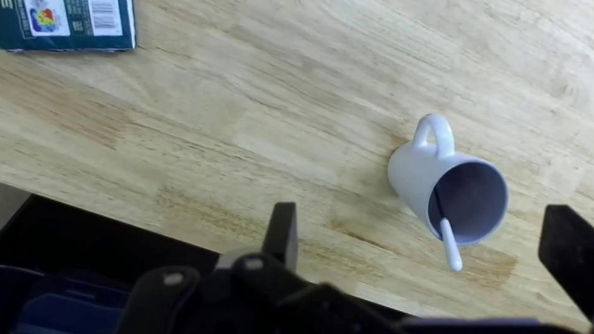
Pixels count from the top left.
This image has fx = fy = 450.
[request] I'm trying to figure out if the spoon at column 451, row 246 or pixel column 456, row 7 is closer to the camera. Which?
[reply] the spoon at column 451, row 246
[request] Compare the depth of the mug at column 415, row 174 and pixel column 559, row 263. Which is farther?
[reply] the mug at column 415, row 174
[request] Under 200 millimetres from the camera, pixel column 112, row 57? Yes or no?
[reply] no
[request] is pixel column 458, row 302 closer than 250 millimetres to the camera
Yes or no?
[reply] no
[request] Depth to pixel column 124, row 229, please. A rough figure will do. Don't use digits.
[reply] one thousand sixty-six millimetres
